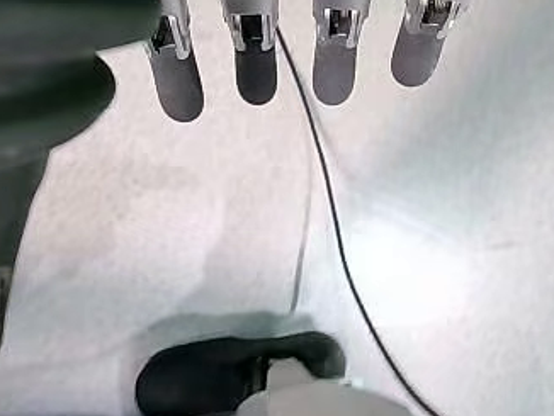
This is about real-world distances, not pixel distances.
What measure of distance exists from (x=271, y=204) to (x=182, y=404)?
21.2 cm

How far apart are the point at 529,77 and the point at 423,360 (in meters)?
0.326

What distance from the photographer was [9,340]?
533 mm

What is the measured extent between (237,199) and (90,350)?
208mm

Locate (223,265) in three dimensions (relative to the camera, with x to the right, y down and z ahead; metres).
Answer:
(-0.055, 0.059, 0.555)

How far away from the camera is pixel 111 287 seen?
545 mm

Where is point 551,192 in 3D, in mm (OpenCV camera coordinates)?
(293, -17, 579)

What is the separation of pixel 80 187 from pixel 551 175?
19.47 inches

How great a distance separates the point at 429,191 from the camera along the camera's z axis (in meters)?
0.574

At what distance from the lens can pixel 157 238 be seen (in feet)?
1.819

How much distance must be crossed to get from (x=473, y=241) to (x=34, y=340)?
17.91 inches

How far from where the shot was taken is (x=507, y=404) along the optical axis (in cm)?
56.1

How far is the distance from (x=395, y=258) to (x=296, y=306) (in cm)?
11.5

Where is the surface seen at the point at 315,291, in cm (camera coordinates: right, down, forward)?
(3.9, 8.6, 55.7)

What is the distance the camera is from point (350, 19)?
0.541 ft

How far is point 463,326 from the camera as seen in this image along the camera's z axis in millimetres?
562

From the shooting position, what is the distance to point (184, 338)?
543 millimetres

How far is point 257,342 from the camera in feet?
1.652
